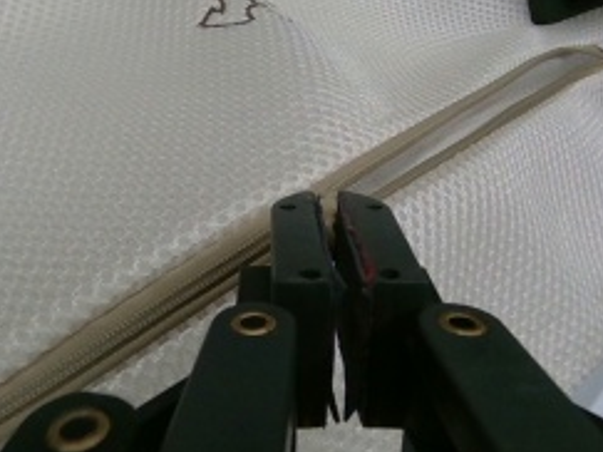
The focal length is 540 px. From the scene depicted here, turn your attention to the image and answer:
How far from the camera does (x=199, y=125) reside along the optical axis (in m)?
0.182

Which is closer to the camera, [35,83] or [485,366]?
[485,366]

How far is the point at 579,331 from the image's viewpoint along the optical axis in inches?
7.27

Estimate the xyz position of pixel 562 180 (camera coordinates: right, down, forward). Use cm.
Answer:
(10.0, -1.8, 21.1)

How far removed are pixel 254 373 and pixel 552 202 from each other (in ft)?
0.563

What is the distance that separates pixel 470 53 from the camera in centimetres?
25.9

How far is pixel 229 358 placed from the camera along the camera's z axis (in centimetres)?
6.6

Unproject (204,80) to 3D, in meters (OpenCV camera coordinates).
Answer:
(-0.036, -0.054, 0.197)

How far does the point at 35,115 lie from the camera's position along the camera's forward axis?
173 mm

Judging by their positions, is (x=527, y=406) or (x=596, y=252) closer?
(x=527, y=406)

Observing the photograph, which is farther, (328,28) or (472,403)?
(328,28)

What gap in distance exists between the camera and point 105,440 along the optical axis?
5.6 cm

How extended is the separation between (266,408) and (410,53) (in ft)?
0.758

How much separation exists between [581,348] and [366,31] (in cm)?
16.7

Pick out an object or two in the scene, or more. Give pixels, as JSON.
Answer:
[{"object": "zipper", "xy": [467, 108]}]

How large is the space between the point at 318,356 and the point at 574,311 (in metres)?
0.140

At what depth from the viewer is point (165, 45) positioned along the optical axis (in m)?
0.205

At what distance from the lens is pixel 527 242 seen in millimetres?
187
